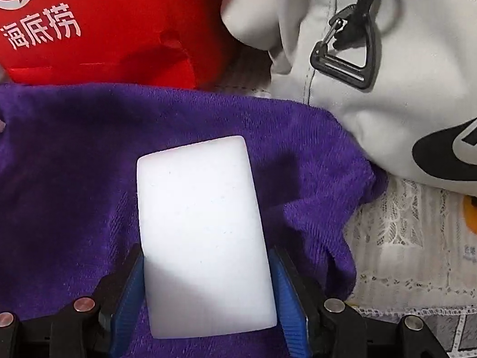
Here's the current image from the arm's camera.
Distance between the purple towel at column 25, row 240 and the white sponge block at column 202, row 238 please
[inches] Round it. 6
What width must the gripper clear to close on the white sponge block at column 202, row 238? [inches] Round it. 2
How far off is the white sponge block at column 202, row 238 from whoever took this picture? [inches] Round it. 4
